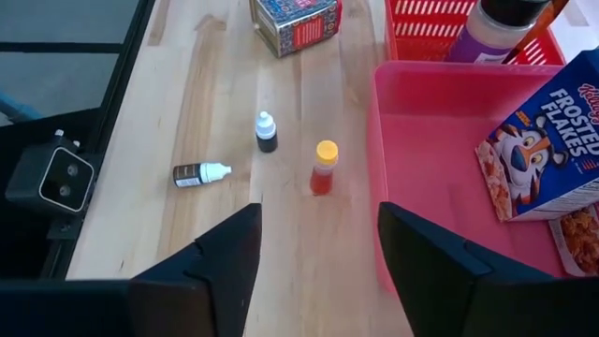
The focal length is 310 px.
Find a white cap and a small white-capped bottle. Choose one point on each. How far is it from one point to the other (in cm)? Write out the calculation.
White cap: at (265, 122), depth: about 25.6 cm
Small white-capped bottle: at (192, 174), depth: about 26.1 cm
Difference in the image plane: about 7.7 cm
Depth difference = 26.1 - 25.6 = 0.5 cm
Distance = sqrt(difference in the image plane^2 + depth difference^2) = sqrt(7.7^2 + 0.5^2) = 7.7 cm
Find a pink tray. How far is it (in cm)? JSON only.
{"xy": [442, 102], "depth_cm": 28.8}
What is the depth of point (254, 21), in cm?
35.3
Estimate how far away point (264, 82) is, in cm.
32.7
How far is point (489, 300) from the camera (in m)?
0.055
